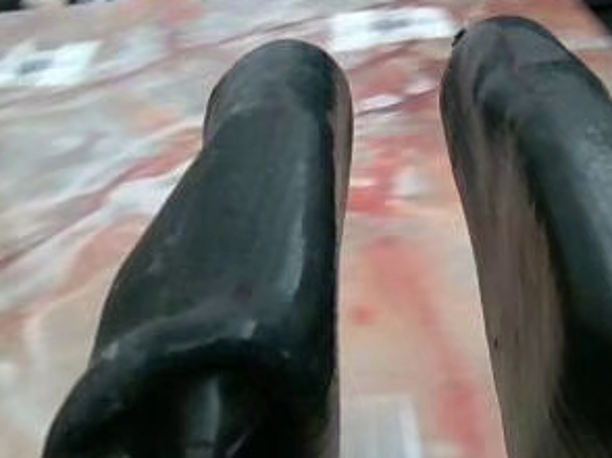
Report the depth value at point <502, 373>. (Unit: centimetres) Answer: approximately 8.5 cm
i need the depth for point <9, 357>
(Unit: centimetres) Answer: approximately 33.9 cm
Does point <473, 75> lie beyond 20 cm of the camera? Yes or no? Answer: no
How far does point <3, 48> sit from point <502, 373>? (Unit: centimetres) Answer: approximately 77.0 cm
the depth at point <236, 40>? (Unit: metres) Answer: approximately 0.694 m
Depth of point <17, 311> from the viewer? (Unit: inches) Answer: approximately 14.5 in
